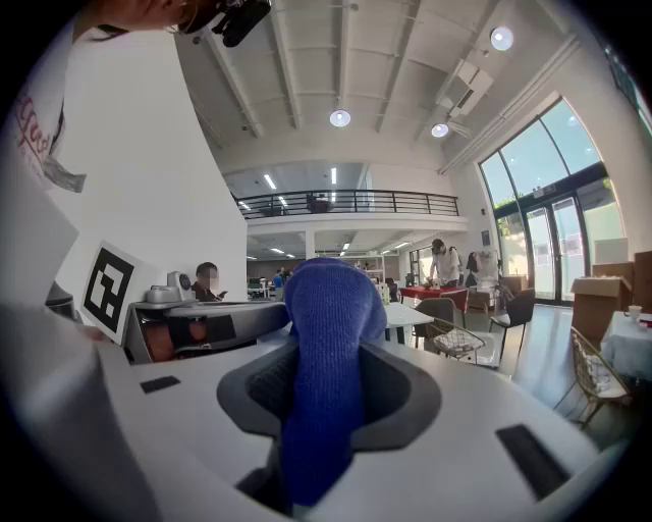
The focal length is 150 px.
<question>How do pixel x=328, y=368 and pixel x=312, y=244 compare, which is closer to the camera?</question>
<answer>Pixel x=328, y=368.</answer>
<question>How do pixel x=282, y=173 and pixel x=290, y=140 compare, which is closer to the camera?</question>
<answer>Pixel x=290, y=140.</answer>
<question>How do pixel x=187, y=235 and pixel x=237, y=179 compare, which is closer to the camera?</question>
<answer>Pixel x=187, y=235.</answer>
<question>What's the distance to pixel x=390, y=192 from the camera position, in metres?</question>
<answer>4.56 m.</answer>
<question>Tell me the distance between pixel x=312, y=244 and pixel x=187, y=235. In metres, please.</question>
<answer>3.26 m.</answer>
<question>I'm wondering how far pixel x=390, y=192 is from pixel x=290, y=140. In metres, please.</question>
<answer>3.98 m.</answer>
